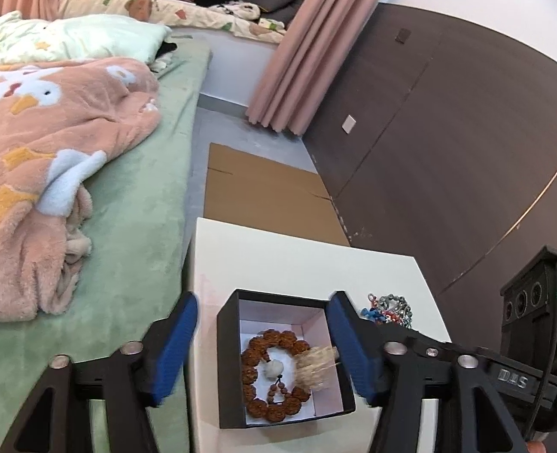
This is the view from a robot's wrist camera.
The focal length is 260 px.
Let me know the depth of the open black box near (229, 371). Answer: 18.4 centimetres.
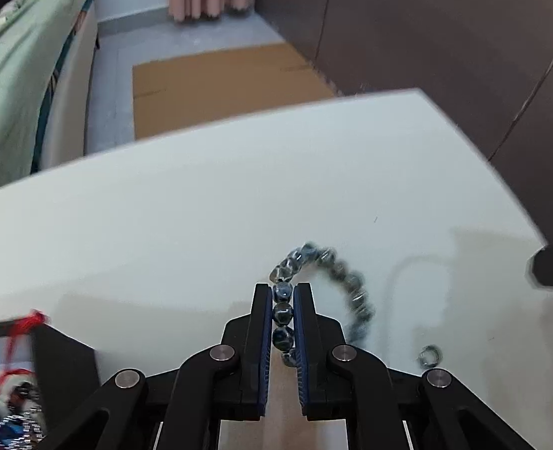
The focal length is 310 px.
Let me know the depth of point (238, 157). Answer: 20.2 centimetres.
